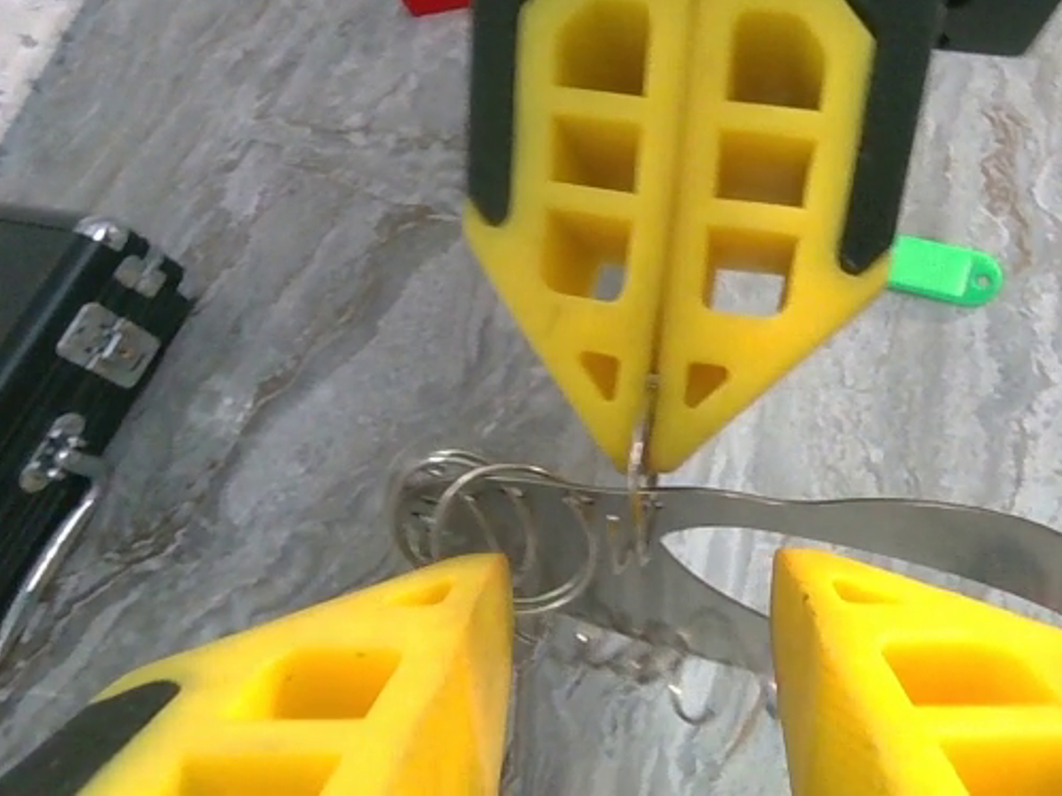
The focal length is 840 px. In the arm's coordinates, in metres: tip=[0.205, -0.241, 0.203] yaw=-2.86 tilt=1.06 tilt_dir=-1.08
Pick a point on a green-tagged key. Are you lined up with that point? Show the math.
Green-tagged key: pixel (928, 269)
Going straight down, the gripper lands at: (861, 740)
Offset right in the picture ≈ 0.047 m
Offset up in the picture ≈ 0.151 m
Picture right, in the arm's axes = (cos(yaw), sin(yaw)) = (cos(-2.86), sin(-2.86)) = (-0.961, -0.278)
Picture up, in the arm's axes = (-sin(yaw), cos(yaw)) = (0.278, -0.961)
Move = offset right · picture right + offset up · picture up = 0.047 · (-0.961, -0.278) + 0.151 · (0.278, -0.961) = (-0.003, -0.158) m
New position = tip + move = (0.205, -0.241) + (-0.003, -0.158) = (0.202, -0.399) m
Length of the move = √((-0.003)² + (-0.158)²) = 0.158 m
Lined up (within 0.02 m)? 0.158 ≥ 0.02, so no
